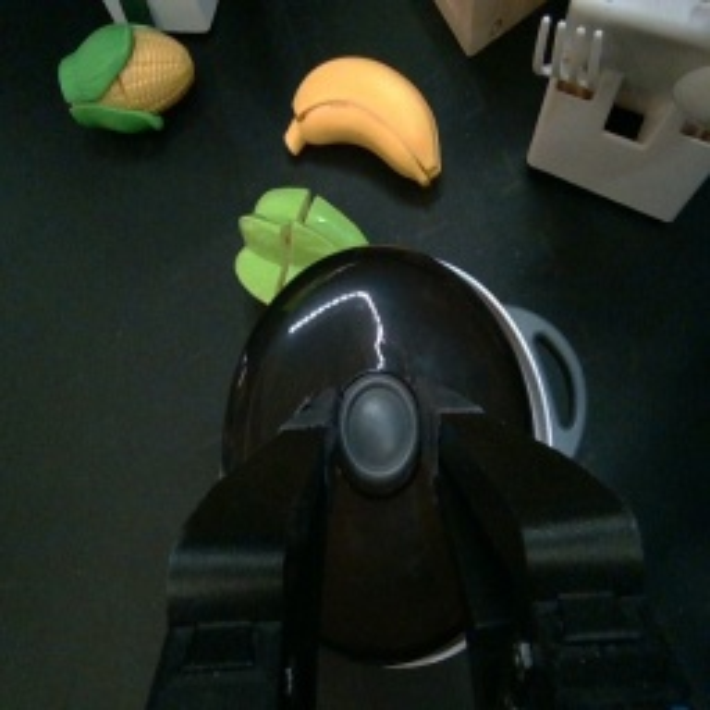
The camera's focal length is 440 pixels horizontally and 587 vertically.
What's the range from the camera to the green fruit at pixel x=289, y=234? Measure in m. approximately 0.202 m
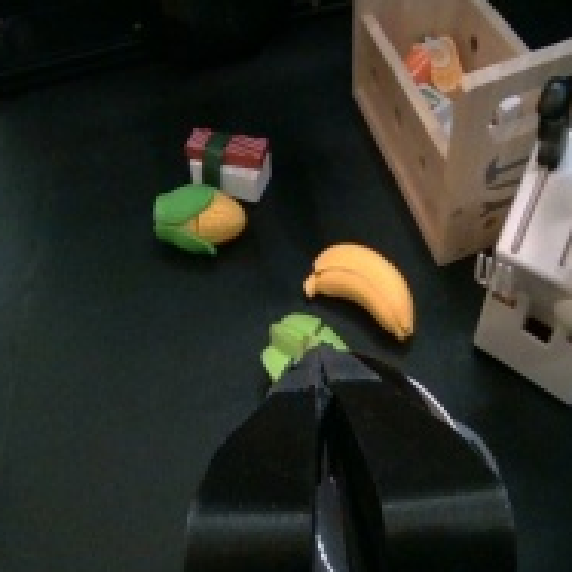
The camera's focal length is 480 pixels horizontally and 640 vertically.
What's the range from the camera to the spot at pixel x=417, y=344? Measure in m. approximately 0.353 m
